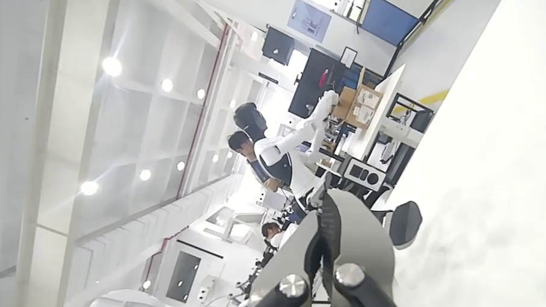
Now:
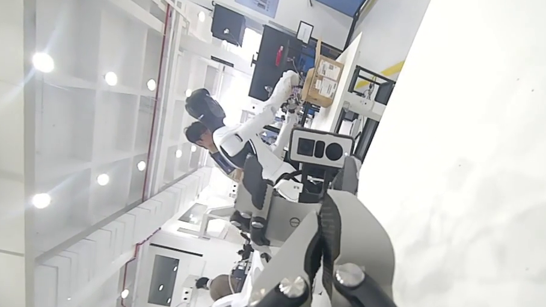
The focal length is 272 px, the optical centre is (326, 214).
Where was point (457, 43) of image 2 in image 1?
[496, 90]
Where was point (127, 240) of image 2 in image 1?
[157, 233]
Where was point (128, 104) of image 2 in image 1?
[178, 109]
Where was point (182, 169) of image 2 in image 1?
[216, 173]
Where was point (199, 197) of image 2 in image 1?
[228, 201]
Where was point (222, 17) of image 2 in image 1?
[273, 39]
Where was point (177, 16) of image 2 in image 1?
[232, 34]
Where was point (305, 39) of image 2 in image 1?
[348, 64]
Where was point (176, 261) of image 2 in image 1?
[198, 259]
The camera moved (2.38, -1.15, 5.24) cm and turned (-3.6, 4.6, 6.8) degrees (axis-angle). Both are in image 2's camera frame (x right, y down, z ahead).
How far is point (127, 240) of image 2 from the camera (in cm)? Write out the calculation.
Same point in image 1: (157, 233)
Lens distortion: too large to triangulate
Depth ≈ 545.2 cm
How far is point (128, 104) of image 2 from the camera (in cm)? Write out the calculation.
Same point in image 1: (178, 109)
Lens distortion: small
Corrected for the turn = (178, 109) rotated by (3.6, -4.6, -6.8) degrees = (130, 104)
Parallax in x = 130 - 128 = 2 px, too small to triangulate
Depth ≈ 527.7 cm
